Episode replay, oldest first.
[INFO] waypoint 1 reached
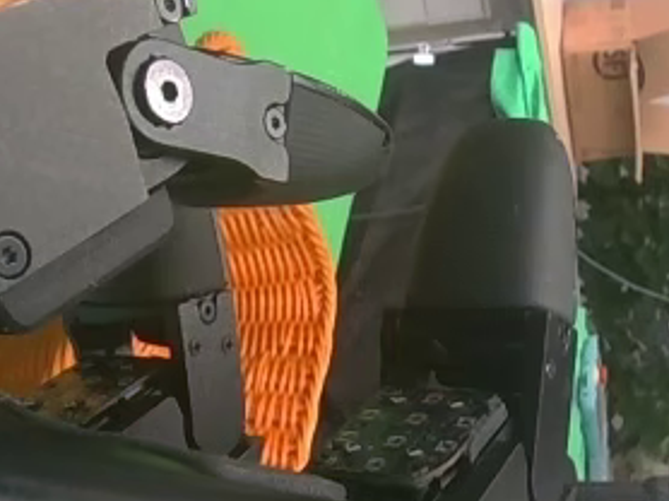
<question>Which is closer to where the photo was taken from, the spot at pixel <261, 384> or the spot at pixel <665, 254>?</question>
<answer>The spot at pixel <261, 384>, by the look of it.</answer>
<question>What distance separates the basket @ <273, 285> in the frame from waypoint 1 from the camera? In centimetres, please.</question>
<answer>I'd say 54.4cm.</answer>
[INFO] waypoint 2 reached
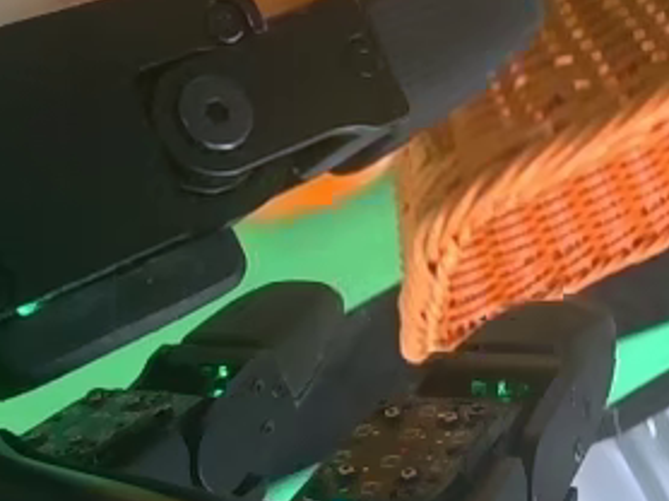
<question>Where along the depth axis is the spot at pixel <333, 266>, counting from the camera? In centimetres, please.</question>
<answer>The spot at pixel <333, 266> sits about 48.7cm away.</answer>
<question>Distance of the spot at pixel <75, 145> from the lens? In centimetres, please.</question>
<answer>7.9cm, roughly.</answer>
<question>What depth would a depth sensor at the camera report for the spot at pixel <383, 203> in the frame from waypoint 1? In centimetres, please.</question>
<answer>I'd estimate 129.6cm.</answer>
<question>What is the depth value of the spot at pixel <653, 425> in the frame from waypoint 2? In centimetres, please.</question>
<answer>I'd estimate 161.7cm.</answer>
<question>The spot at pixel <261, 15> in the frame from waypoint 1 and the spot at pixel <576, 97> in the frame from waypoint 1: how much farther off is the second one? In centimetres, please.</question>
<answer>Looks like 176.0cm.</answer>
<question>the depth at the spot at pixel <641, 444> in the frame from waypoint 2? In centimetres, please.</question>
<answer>Looks like 163.7cm.</answer>
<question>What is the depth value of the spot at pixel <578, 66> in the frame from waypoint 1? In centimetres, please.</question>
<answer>Estimated at 240.4cm.</answer>
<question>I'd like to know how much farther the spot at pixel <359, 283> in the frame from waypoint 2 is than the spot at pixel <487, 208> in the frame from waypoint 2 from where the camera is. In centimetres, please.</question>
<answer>Around 28.3cm, I think.</answer>
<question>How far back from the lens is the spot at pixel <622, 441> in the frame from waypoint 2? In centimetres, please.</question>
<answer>It's roughly 167.7cm from the lens.</answer>
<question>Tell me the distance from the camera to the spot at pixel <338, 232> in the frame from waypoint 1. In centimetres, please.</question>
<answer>Approximately 81.3cm.</answer>
